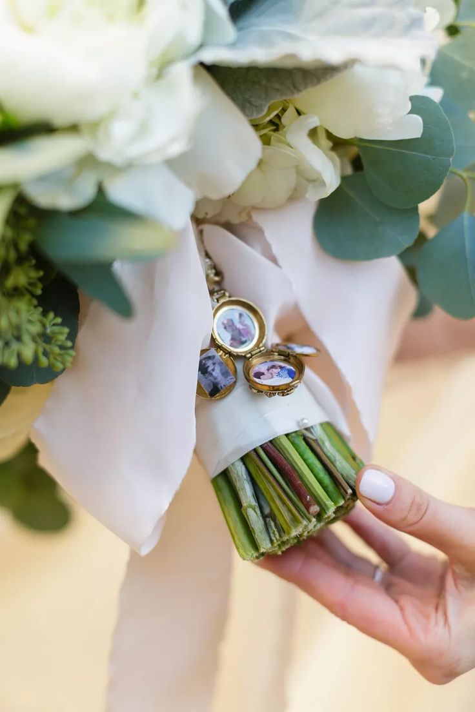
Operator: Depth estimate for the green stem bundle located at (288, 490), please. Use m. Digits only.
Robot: 0.397
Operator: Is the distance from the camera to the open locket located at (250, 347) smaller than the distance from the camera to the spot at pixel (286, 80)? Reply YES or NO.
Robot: NO
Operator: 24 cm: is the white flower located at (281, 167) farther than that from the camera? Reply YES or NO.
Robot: YES
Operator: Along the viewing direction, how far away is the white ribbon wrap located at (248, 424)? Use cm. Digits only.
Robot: 40.3
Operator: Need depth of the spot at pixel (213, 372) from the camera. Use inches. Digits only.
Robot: 15.9
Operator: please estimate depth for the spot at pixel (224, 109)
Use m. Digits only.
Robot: 0.335
